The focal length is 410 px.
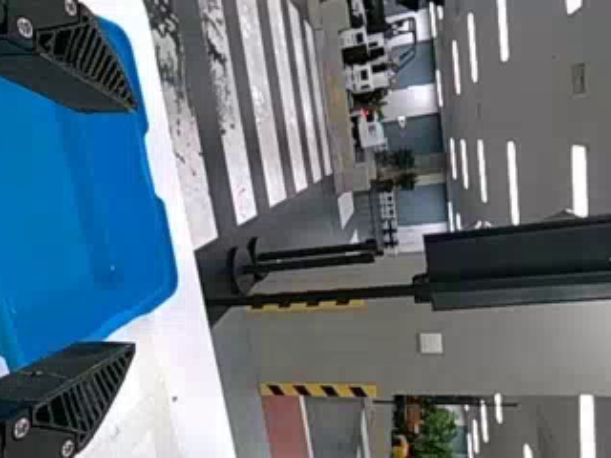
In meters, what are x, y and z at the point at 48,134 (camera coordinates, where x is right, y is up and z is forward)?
(-0.278, 0.103, 0.431)

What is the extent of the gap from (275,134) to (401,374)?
237.9 centimetres

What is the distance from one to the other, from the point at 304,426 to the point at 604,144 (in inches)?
137.75

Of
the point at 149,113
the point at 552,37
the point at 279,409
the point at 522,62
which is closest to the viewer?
the point at 149,113

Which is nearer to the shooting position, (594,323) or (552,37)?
(594,323)

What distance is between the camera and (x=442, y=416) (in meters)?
9.820

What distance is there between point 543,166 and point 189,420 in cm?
526.1

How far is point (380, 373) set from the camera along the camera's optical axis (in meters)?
2.619

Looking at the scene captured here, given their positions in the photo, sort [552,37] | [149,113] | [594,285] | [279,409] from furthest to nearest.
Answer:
1. [552,37]
2. [279,409]
3. [594,285]
4. [149,113]

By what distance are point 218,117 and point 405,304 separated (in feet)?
5.484

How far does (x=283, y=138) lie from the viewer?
13.477 ft

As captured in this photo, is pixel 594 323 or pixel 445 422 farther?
pixel 445 422

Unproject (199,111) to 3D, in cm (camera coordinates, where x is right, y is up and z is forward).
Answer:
(-63.1, 69.9, 242.2)

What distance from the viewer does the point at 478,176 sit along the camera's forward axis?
27.379 feet

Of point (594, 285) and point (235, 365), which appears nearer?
point (594, 285)

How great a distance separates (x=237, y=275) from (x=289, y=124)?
223.1 centimetres

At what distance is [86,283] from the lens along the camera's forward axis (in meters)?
0.465

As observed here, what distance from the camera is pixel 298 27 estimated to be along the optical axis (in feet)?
17.572

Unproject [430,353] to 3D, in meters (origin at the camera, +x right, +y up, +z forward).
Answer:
(0.751, -0.756, 2.529)

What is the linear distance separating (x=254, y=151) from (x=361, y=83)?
665.4 cm

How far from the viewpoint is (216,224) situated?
2.510 metres

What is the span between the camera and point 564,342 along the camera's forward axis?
2.355m

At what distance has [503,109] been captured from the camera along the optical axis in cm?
633.1
